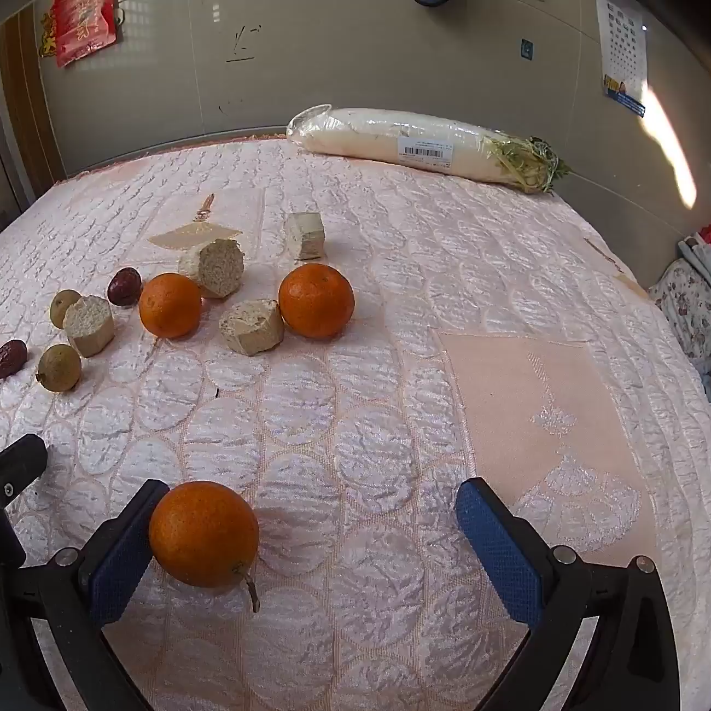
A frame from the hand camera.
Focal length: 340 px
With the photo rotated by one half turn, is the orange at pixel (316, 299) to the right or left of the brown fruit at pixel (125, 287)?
Left.
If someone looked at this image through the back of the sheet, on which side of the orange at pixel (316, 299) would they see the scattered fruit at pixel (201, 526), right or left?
Right.
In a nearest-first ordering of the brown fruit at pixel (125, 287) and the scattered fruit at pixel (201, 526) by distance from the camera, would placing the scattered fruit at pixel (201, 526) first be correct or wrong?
Correct.
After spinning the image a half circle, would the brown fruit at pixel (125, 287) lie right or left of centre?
Right.
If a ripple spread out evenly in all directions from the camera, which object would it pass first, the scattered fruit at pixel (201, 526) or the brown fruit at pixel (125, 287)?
The scattered fruit.
